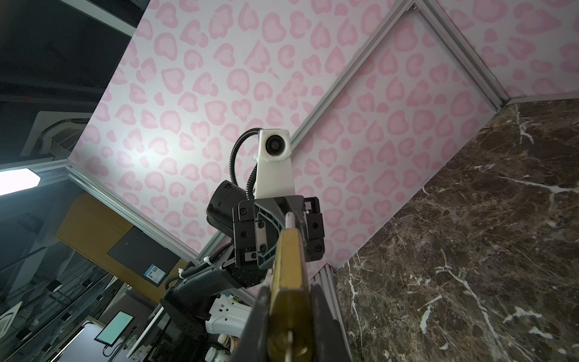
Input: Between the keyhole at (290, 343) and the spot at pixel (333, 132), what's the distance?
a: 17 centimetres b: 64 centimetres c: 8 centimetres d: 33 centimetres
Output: b
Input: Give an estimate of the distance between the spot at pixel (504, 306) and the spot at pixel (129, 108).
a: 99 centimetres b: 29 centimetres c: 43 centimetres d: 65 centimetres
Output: a
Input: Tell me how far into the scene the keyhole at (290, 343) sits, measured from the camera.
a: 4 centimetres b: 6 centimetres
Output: b
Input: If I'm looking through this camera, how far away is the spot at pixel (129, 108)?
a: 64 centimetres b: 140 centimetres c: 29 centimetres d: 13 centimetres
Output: a
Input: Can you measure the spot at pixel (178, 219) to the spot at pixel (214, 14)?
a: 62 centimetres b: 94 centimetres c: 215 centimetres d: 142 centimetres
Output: a
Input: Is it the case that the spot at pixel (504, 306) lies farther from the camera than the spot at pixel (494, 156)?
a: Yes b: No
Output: b
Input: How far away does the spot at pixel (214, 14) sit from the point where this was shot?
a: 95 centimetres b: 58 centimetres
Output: b
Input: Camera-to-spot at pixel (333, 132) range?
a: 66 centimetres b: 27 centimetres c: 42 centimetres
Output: a
